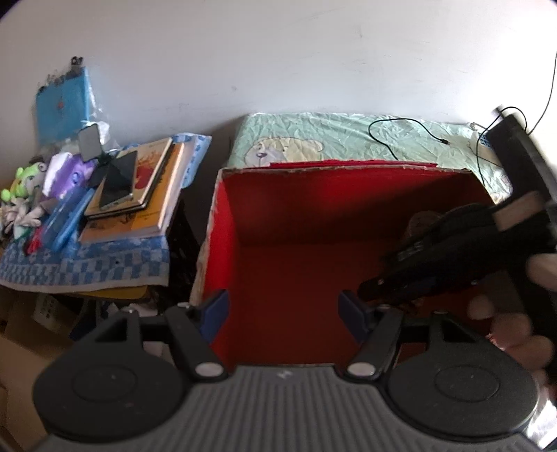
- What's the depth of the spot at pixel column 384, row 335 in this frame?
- 7.6 cm.
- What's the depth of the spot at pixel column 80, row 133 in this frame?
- 43.8 cm.
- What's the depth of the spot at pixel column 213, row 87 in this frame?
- 54.4 cm.
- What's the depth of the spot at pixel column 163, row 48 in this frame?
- 44.9 cm.
